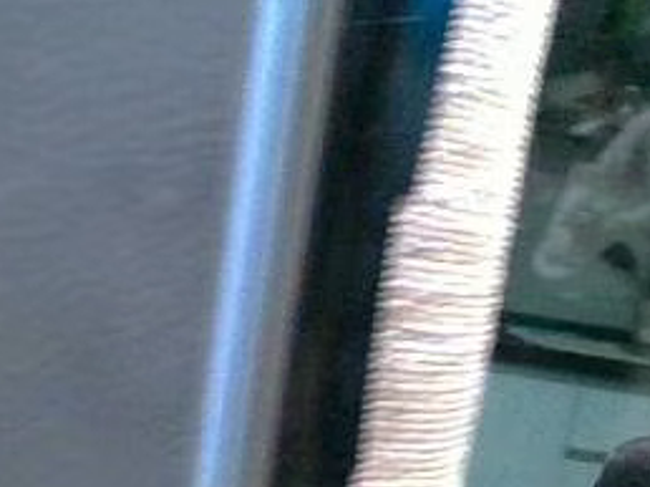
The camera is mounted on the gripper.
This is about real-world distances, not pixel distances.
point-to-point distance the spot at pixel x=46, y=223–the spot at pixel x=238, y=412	36 millimeters
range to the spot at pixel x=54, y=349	136 millimeters
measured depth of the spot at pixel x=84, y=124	134 millimeters
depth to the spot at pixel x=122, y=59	130 millimeters
